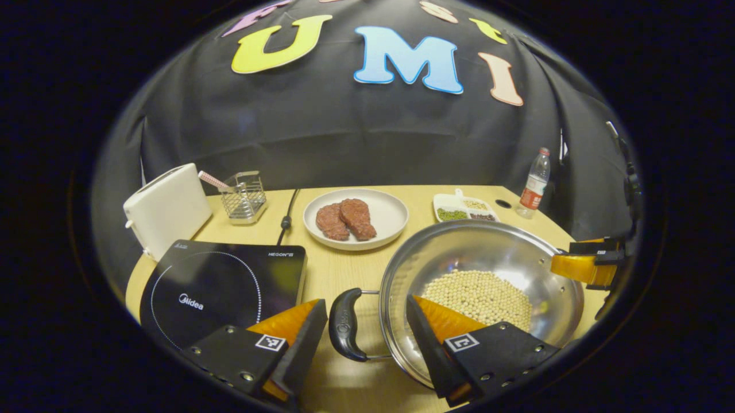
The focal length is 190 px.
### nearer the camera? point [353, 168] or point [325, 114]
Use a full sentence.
Comparing point [353, 168] and point [325, 114], the smaller distance from the camera belongs to point [325, 114].

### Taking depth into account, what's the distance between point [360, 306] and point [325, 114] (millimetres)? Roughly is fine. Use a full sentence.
The Euclidean distance from point [360, 306] to point [325, 114] measures 537 mm.

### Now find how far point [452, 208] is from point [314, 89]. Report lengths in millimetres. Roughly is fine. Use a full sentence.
The real-world distance between point [314, 89] and point [452, 208] is approximately 529 mm.

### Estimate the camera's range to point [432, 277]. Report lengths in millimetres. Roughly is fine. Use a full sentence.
Relative to the camera, point [432, 277] sits at a depth of 224 mm.

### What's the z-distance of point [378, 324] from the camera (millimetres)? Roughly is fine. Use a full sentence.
The camera's distance to point [378, 324] comes out to 185 mm.

